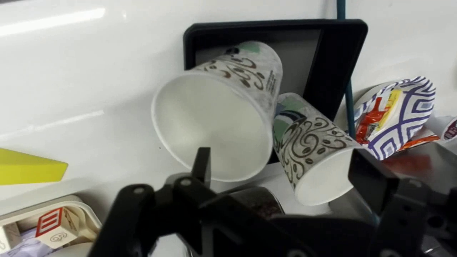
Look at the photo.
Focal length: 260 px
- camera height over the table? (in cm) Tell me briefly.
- The camera is 26.4 cm above the table.
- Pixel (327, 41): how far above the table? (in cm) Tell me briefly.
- Relative to the table, the height of pixel (327, 41) is 2.5 cm.
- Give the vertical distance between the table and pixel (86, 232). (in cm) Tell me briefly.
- Relative to the table, the height of pixel (86, 232) is 1.9 cm.
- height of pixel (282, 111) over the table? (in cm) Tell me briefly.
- Relative to the table, the height of pixel (282, 111) is 3.9 cm.
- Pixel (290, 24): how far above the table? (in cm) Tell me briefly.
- Pixel (290, 24) is 6.1 cm above the table.
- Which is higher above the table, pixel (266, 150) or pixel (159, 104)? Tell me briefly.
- Of pixel (266, 150) and pixel (159, 104), pixel (266, 150) is higher.
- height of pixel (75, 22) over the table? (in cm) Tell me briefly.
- Relative to the table, the height of pixel (75, 22) is 0.0 cm.
